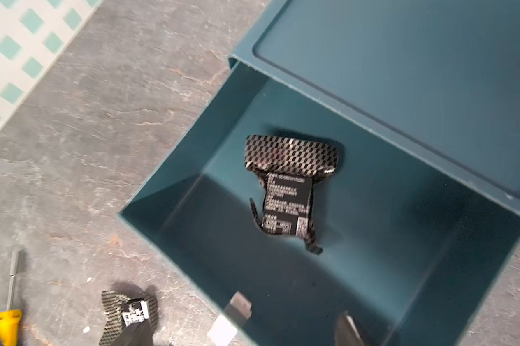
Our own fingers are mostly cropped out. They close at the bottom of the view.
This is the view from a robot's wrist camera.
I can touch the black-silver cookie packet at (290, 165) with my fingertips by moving 1.5 inches to the right, 0.3 inches up and 5.2 inches forward.
